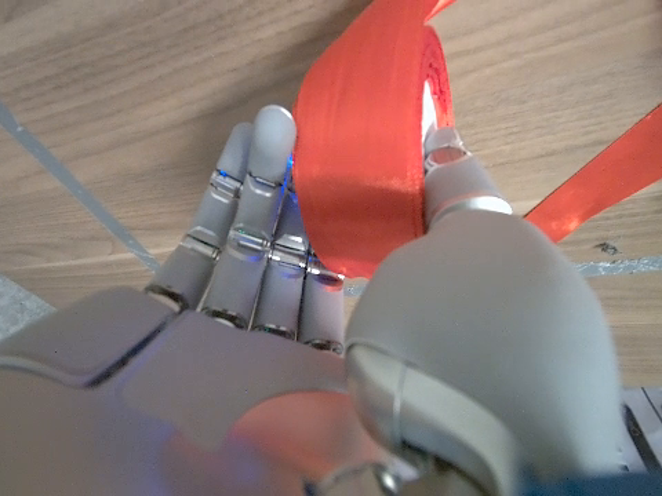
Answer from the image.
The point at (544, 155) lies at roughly 20 cm from the camera.
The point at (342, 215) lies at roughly 10 cm from the camera.
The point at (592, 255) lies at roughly 26 cm from the camera.
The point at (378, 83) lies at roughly 9 cm from the camera.
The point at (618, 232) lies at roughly 24 cm from the camera.
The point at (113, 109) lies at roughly 20 cm from the camera.
